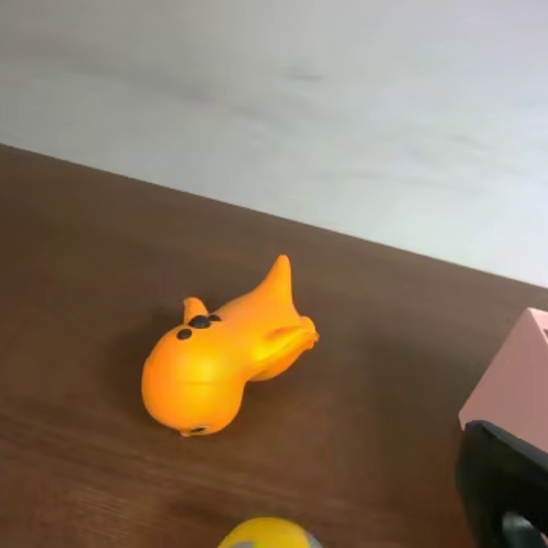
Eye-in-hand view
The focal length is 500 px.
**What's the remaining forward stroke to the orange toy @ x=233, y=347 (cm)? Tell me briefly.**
Looks like 18 centimeters.

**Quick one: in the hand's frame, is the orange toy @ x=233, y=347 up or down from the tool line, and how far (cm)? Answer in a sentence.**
Move the gripper 10 centimeters down.

